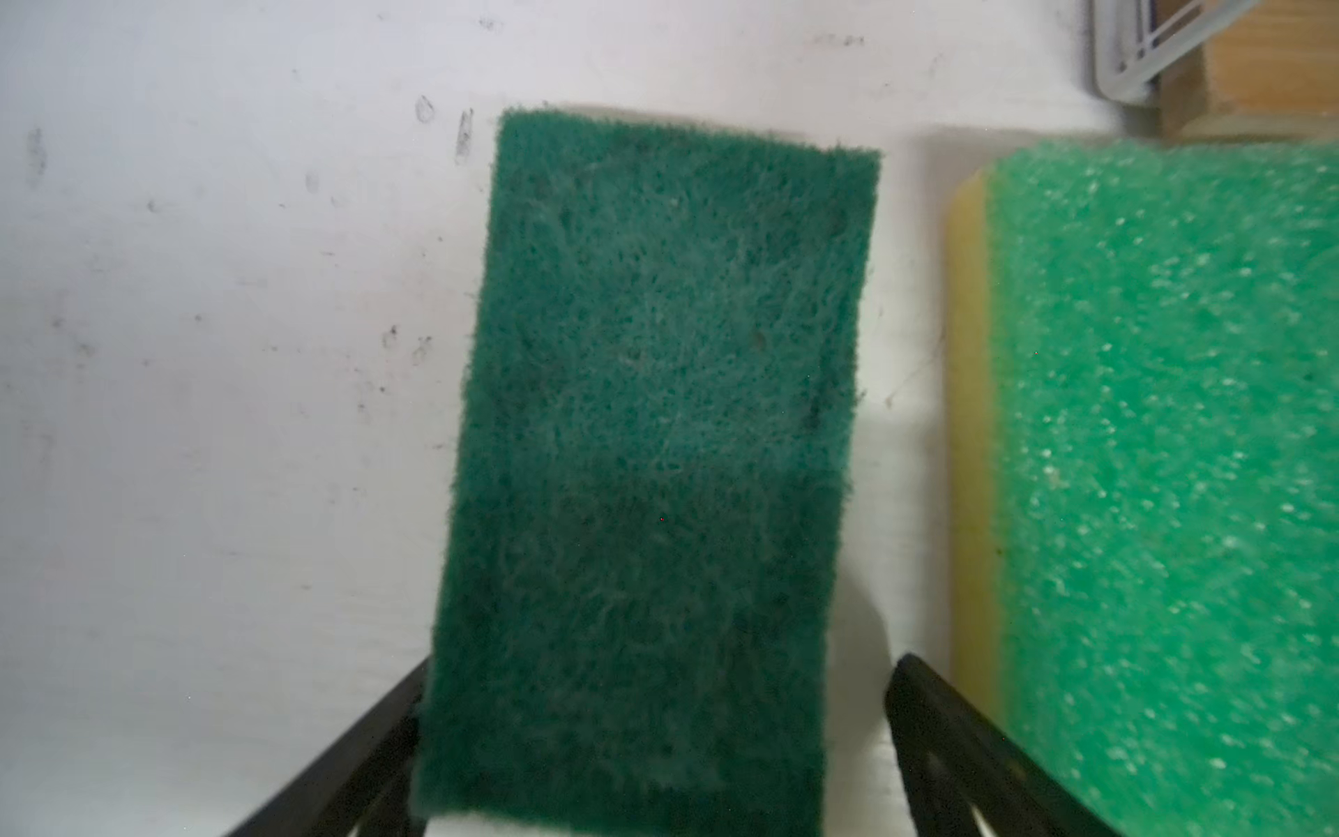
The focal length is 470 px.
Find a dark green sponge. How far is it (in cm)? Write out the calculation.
Pixel: (625, 702)
Opposite edges: (458, 460), (842, 498)
Apparent size = √((842 − 458)² + (498 − 460)²) = 386 px
Physical size ≈ 6.7 cm
Depth = focal length × physical size ÷ apparent size = 470 × 6.7 ÷ 386 = 8.2 cm
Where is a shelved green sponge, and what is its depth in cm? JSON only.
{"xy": [1146, 271], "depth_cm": 8.0}
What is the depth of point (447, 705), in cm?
7.8
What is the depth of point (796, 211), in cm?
8.3
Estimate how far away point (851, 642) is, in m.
0.099
